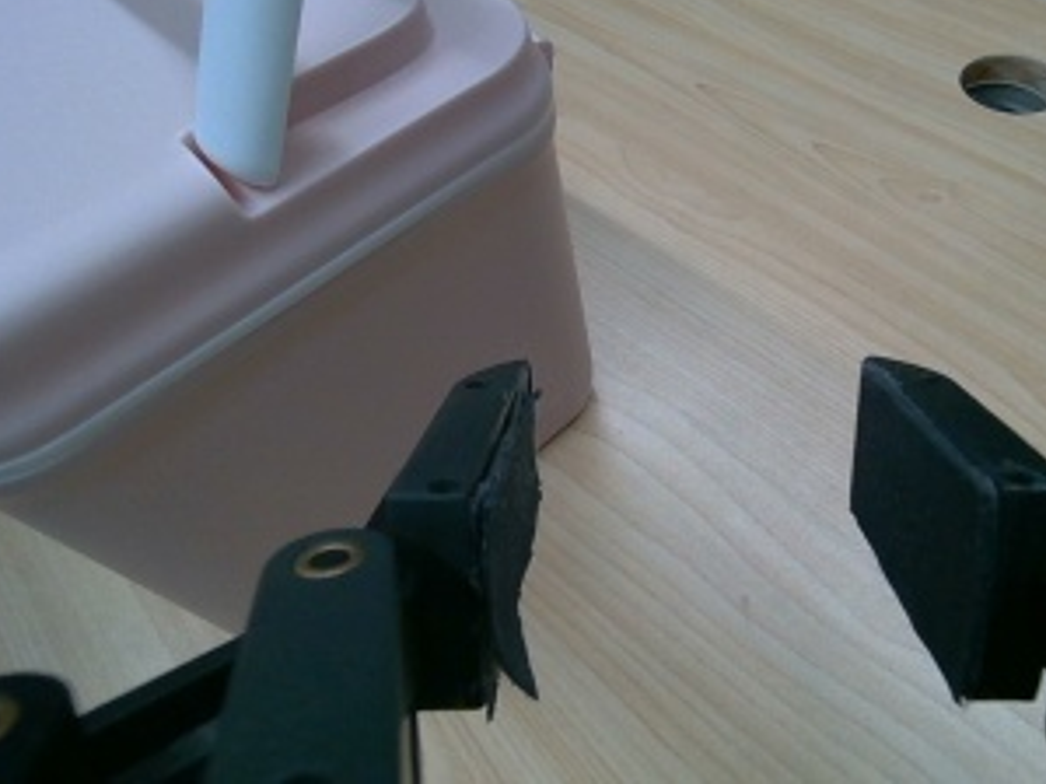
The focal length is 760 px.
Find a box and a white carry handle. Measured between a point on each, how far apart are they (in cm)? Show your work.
Box: at (190, 337), depth ≈ 15.0 cm
White carry handle: at (253, 78), depth ≈ 13.9 cm
Gap in the image plane ≈ 5.1 cm
Depth gap = 15.0 - 13.9 = 1.1 cm
Distance = sqrt(gap in the image plane^2 + depth gap^2) = sqrt(5.1^2 + 1.1^2) = 5.2 cm
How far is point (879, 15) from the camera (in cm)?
42.6
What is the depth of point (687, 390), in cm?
29.0
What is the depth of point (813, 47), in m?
0.413
